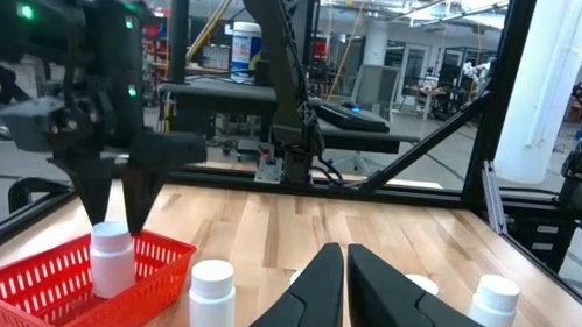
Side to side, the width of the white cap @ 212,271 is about 3 centimeters.
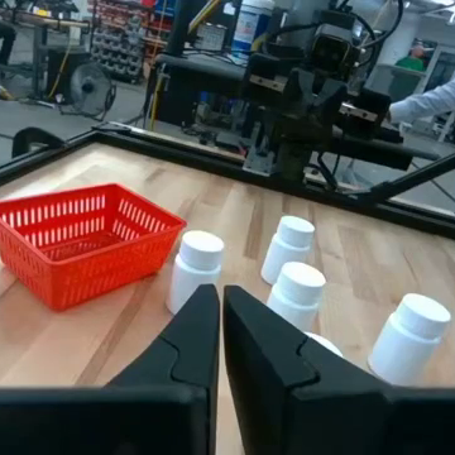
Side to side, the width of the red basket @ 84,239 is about 17 centimeters.
